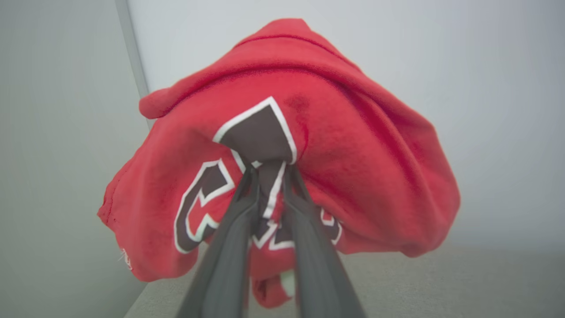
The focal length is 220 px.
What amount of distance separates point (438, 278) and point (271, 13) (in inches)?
21.96

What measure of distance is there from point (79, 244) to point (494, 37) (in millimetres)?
858

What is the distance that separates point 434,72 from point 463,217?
364 millimetres

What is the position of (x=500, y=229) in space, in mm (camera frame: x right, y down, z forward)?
(543, 190, 507)

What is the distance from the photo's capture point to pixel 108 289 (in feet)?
1.50

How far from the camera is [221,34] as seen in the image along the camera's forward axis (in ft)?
1.50

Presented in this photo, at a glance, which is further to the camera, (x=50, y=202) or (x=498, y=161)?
(x=498, y=161)

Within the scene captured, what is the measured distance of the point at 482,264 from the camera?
363 millimetres

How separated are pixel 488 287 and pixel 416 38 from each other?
0.44m

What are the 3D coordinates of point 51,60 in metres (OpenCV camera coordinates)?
(-0.381, -0.153, 0.338)

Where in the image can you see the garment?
(352, 145)

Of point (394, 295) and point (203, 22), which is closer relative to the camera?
point (394, 295)

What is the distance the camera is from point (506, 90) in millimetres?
395

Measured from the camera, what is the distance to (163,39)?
486mm

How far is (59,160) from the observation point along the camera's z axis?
1.160ft

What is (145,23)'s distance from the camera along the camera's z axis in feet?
1.57

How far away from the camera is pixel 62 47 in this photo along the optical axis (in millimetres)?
351
